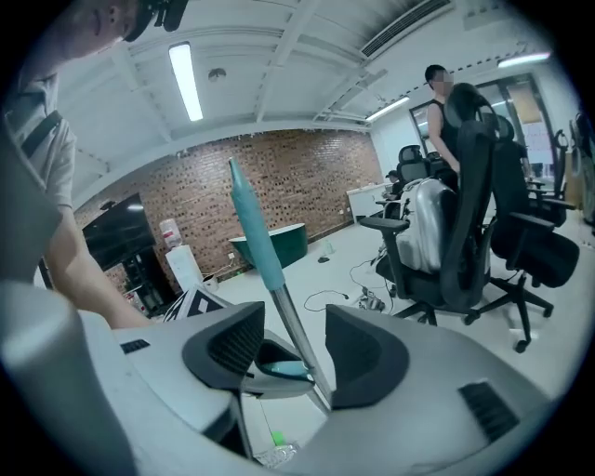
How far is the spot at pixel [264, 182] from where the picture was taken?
Looks like 247.2 centimeters.
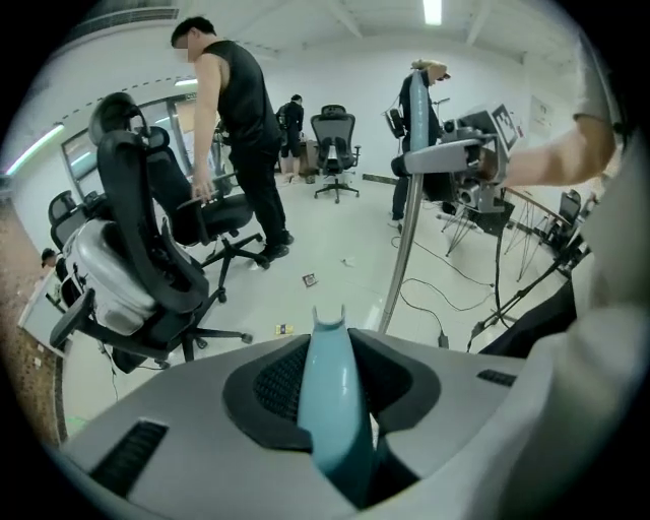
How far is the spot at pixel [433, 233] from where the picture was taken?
Looks like 146.0 centimeters.
